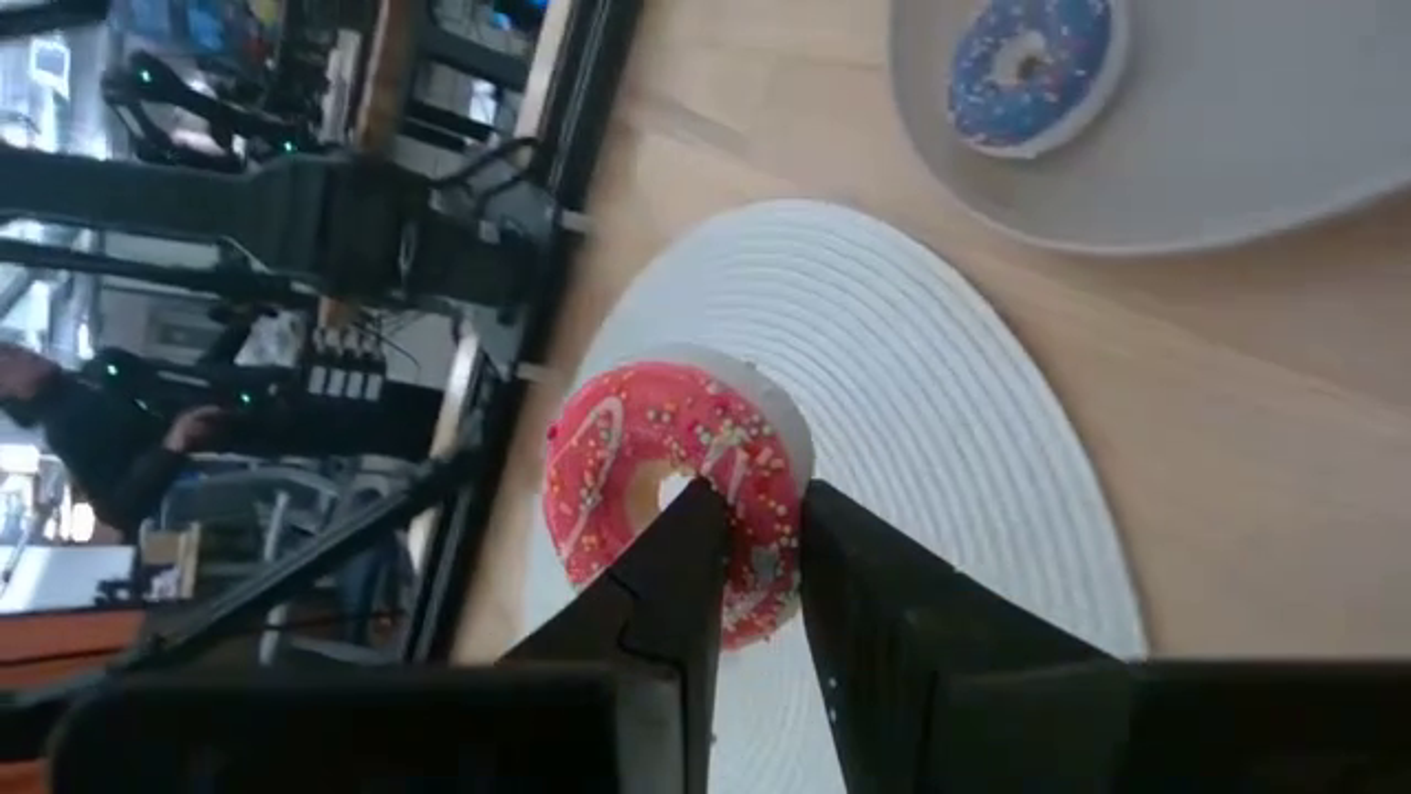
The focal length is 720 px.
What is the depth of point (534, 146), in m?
0.498
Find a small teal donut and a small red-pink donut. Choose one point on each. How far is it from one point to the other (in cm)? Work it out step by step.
Small teal donut: at (1041, 54), depth ≈ 18.6 cm
Small red-pink donut: at (684, 415), depth ≈ 10.7 cm
Offset in the image plane ≈ 13.1 cm
Depth offset = 18.6 - 10.7 = 7.9 cm
Total distance = sqrt(offset in the image plane^2 + depth offset^2) = sqrt(13.1^2 + 7.9^2) = 15.3 cm
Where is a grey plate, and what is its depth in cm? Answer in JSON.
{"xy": [1246, 142], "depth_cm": 15.6}
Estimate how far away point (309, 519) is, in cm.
325.8
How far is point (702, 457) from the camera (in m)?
0.106
